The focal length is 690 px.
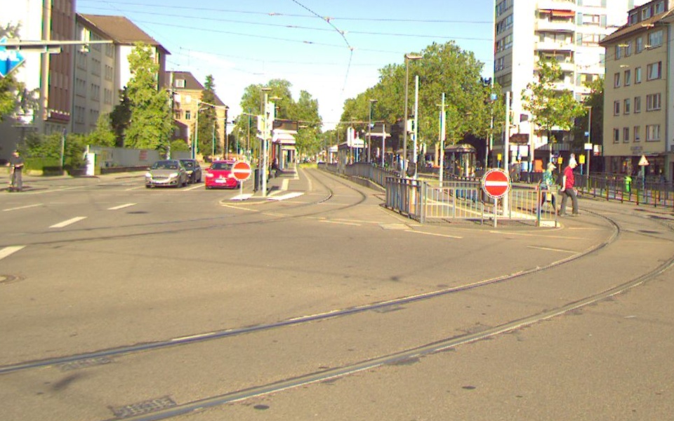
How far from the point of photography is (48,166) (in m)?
50.7

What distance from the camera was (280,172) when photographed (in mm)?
40825

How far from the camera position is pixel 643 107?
61314 mm

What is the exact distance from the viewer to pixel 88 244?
10668 mm

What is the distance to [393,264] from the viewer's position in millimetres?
9387

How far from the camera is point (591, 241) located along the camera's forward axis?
41.4ft

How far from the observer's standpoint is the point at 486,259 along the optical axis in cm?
1007

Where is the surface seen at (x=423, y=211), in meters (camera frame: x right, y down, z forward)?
(2.20, 0.02, 17.29)

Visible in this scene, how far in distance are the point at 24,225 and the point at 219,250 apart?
509cm

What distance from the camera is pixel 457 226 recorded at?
47.1 ft

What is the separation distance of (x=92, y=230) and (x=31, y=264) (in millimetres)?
4036

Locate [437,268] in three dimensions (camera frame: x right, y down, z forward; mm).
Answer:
(1347, 734, 9179)

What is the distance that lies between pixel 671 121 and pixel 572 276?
181 ft

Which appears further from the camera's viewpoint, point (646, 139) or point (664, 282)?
point (646, 139)

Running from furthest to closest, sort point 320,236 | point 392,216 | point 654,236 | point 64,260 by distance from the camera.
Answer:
point 392,216 > point 654,236 > point 320,236 > point 64,260

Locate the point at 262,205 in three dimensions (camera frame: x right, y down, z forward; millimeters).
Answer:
(-1976, -139, 19149)

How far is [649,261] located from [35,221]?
11414 millimetres

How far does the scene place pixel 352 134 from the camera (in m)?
56.9

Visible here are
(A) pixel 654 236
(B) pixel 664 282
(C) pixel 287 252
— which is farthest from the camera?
(A) pixel 654 236

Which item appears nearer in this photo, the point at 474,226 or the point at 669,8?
the point at 474,226

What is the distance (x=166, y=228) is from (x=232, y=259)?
167 inches

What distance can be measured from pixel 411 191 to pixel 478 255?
22.5 ft
